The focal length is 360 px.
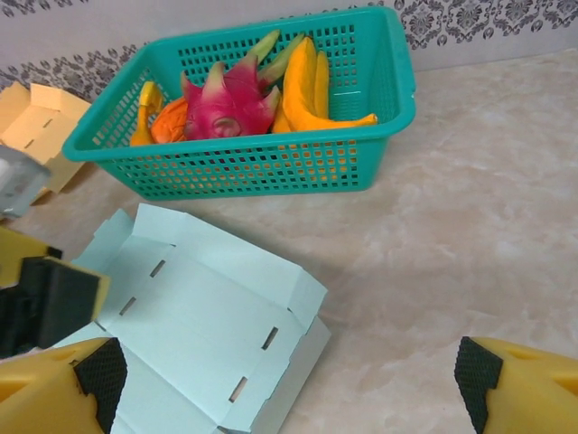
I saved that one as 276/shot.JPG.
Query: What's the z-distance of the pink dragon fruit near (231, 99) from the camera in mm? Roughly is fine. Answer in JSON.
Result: {"result_mm": 383}
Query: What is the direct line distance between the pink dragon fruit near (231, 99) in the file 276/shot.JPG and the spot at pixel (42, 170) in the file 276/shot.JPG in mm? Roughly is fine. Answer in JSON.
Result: {"result_mm": 202}
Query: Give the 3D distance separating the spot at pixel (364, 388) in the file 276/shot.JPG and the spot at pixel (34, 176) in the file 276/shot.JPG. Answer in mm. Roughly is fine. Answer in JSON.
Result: {"result_mm": 276}
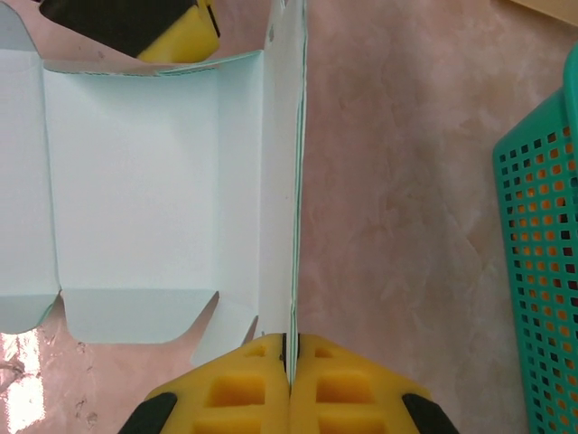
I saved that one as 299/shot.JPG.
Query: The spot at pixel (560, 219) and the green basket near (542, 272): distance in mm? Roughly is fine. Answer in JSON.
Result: {"result_mm": 43}
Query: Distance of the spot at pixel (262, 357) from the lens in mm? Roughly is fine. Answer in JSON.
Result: {"result_mm": 78}
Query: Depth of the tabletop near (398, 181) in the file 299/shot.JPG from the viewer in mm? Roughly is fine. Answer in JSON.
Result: {"result_mm": 284}
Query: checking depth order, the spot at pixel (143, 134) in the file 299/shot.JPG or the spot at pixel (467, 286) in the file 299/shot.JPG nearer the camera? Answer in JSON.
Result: {"result": "spot at pixel (143, 134) in the file 299/shot.JPG"}
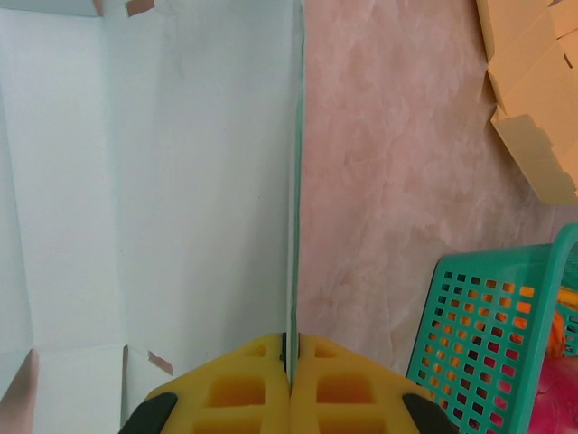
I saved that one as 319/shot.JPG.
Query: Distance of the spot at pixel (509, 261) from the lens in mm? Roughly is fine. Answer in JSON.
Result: {"result_mm": 252}
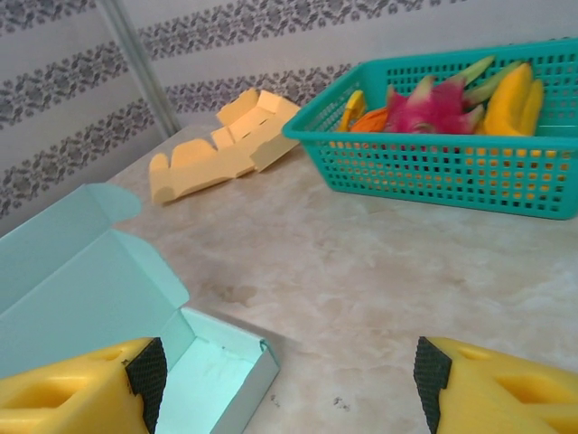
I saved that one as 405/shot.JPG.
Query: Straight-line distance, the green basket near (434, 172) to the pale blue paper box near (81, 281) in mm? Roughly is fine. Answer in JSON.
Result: {"result_mm": 340}
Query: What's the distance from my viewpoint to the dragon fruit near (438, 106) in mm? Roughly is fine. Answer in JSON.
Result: {"result_mm": 405}
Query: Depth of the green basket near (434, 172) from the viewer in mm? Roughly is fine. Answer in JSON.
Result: {"result_mm": 373}
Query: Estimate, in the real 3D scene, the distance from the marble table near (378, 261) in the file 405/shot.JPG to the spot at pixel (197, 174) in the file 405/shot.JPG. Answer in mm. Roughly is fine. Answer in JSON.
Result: {"result_mm": 402}
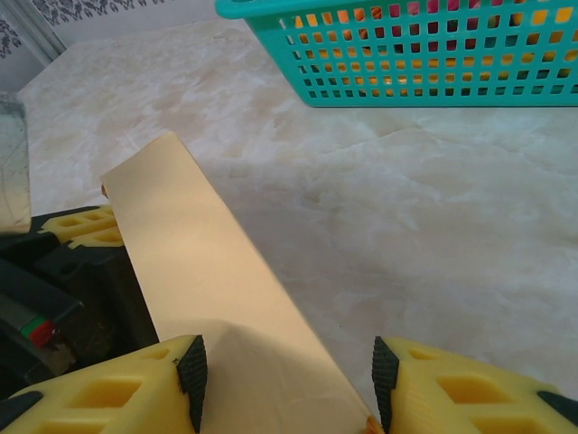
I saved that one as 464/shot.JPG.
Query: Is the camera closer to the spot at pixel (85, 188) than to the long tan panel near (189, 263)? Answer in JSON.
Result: {"result": false}
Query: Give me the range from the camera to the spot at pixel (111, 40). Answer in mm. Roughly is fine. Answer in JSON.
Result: {"result_mm": 597}
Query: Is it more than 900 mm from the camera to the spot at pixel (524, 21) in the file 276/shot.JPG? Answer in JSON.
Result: {"result": false}
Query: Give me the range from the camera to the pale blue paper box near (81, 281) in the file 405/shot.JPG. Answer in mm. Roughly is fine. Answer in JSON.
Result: {"result_mm": 263}
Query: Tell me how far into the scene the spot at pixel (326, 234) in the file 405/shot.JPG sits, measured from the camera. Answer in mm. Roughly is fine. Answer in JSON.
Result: {"result_mm": 428}
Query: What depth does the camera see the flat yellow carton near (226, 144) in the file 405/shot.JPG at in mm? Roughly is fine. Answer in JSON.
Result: {"result_mm": 733}
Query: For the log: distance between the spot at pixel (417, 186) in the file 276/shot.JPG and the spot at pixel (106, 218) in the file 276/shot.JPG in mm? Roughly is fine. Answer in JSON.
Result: {"result_mm": 369}
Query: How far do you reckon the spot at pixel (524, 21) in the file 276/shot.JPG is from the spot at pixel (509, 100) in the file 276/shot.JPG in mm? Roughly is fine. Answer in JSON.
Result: {"result_mm": 118}
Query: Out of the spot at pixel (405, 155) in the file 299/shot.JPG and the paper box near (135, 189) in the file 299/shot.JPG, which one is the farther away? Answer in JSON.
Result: {"result": "spot at pixel (405, 155) in the file 299/shot.JPG"}
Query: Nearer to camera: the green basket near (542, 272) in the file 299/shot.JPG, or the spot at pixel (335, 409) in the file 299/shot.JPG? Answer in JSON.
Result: {"result": "spot at pixel (335, 409) in the file 299/shot.JPG"}
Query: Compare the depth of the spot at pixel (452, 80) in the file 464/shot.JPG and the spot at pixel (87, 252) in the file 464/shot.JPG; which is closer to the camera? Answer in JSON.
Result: {"result": "spot at pixel (87, 252) in the file 464/shot.JPG"}
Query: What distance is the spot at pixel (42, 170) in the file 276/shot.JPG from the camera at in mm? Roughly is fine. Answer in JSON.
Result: {"result_mm": 242}
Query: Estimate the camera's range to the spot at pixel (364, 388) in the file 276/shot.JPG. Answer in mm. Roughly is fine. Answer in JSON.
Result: {"result_mm": 262}
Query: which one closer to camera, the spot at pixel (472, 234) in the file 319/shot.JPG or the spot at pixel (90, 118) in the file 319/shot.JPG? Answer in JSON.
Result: {"result": "spot at pixel (90, 118) in the file 319/shot.JPG"}
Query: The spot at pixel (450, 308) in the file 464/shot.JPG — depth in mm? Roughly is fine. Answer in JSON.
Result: {"result_mm": 182}
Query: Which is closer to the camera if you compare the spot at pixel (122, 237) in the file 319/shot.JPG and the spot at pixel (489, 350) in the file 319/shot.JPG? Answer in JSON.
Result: {"result": "spot at pixel (122, 237) in the file 319/shot.JPG"}
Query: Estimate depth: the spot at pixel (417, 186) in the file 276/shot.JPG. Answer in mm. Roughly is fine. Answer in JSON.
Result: {"result_mm": 379}
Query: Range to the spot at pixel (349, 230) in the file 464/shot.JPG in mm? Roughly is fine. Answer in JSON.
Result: {"result_mm": 229}
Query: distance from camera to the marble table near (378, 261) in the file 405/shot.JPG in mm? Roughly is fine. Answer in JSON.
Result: {"result_mm": 371}
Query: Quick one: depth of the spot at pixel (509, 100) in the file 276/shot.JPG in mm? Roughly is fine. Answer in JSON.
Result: {"result_mm": 443}
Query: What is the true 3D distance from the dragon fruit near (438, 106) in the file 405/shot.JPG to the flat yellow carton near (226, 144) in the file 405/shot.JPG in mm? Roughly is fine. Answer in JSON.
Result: {"result_mm": 445}
